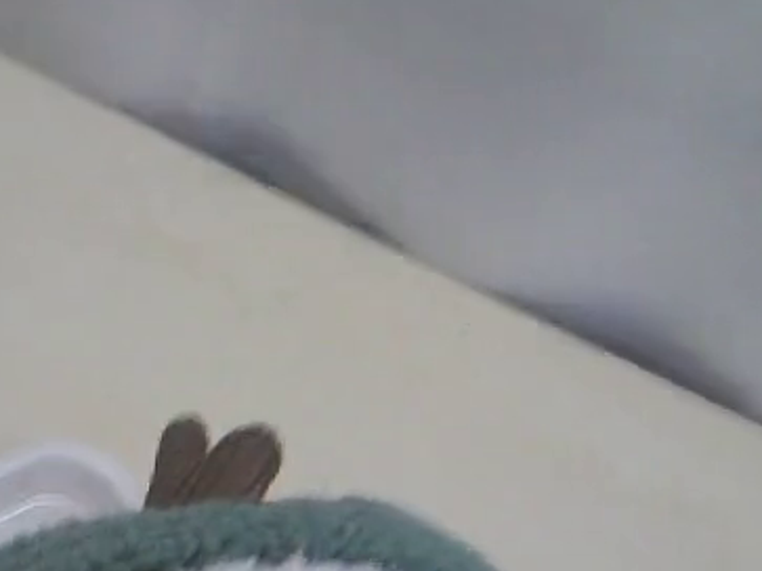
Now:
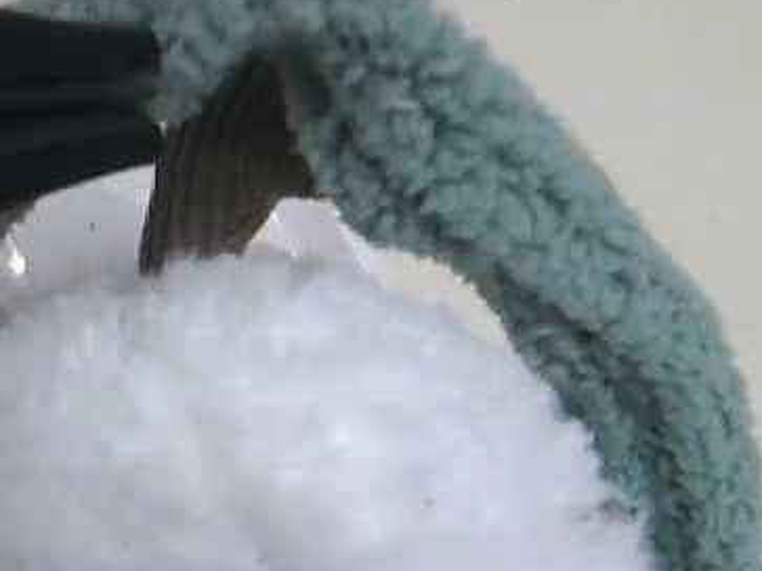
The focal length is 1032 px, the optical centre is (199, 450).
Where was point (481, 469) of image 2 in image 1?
out of view
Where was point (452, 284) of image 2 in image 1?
out of view
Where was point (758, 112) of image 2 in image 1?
[507, 495]
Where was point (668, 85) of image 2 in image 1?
[433, 478]
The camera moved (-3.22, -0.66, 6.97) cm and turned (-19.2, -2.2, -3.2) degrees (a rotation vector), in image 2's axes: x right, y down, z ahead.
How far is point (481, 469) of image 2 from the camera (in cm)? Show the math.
In image 1: out of view, so can't triangulate
Estimated depth ≈ 12.0 cm
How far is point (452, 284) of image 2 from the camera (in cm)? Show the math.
In image 1: out of view, so can't triangulate
Estimated depth ≈ 30.3 cm
